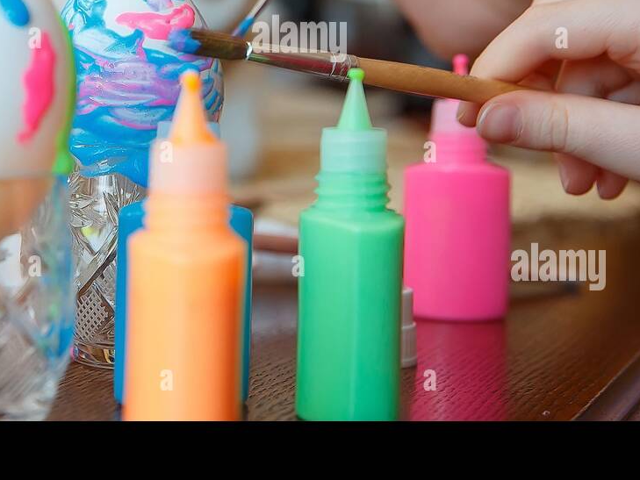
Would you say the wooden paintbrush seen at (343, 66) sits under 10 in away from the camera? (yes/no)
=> No
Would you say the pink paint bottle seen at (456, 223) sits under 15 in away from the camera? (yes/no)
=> No
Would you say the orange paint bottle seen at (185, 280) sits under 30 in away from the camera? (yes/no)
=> Yes
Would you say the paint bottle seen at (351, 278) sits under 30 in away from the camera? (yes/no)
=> Yes
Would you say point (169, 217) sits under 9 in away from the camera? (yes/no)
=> No
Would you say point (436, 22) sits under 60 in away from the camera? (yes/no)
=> Yes
